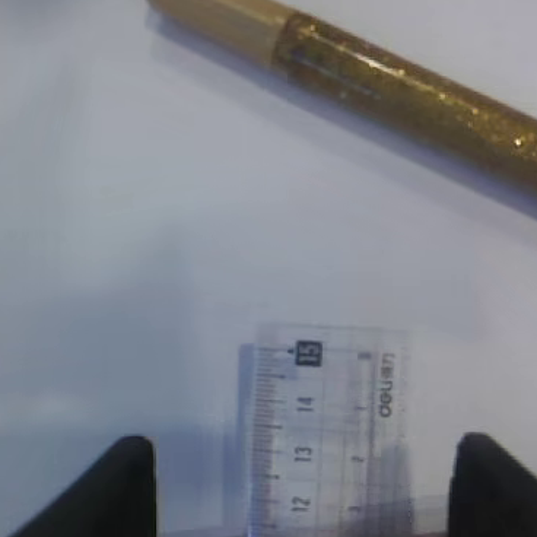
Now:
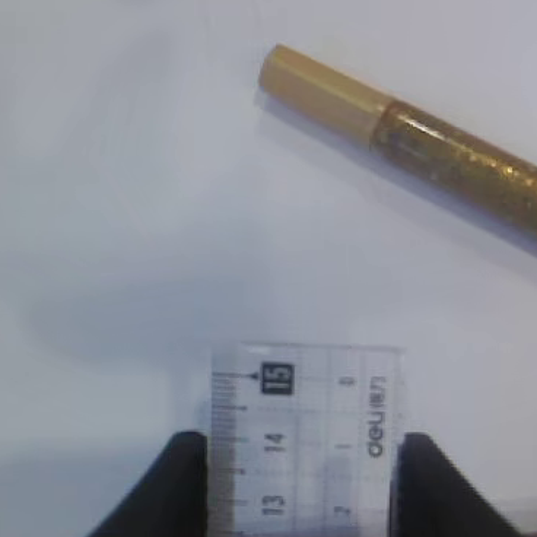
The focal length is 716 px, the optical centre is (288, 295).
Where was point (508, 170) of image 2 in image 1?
[420, 83]
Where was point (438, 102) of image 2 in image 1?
[346, 16]
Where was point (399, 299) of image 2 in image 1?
[312, 235]
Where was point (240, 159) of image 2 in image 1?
[131, 87]
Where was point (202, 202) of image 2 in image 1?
[91, 137]
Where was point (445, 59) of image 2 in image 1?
out of view
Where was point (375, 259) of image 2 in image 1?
[285, 192]
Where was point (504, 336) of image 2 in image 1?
[425, 269]
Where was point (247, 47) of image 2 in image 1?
out of view
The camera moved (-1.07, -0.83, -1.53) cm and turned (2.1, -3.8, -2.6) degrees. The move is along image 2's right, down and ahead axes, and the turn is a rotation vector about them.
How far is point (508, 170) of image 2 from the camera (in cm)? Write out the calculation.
Match in image 1: (420, 83)
Lens distortion: small
Without the rotation = (420, 83) rotated by (-2.1, 3.8, 2.6) degrees = (477, 116)
Shift in y = 116 - 170 = -54 px
Pixels from centre = 116 - 295 = -179 px
Depth = (focal length × move down - pixels from centre × move ahead) / shift = (716 × (-0.83) - (-179) × (-1.53)) / (-54) = (-594.28 - 273.87) / (-54) = -868.15 / (-54) = 16.1 cm
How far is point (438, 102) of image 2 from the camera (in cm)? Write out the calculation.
Match in image 1: (346, 16)
Lens distortion: small
Without the rotation = (346, 16) rotated by (-2.1, 3.8, 2.6) degrees = (405, 48)
Shift in y = 48 - 102 = -54 px
Pixels from centre = 48 - 295 = -247 px
Depth = (focal length × move down - pixels from centre × move ahead) / shift = (716 × (-0.83) - (-247) × (-1.53)) / (-54) = (-594.28 - 377.91) / (-54) = -972.19 / (-54) = 18.0 cm
